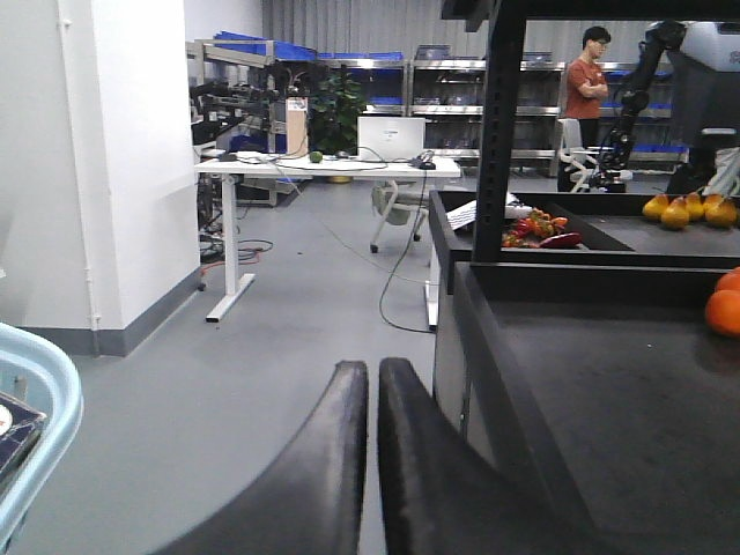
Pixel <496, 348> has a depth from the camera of 0.72 metres.
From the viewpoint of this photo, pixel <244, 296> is 3.04 metres away.
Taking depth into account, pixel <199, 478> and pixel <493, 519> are 1.71 metres apart.
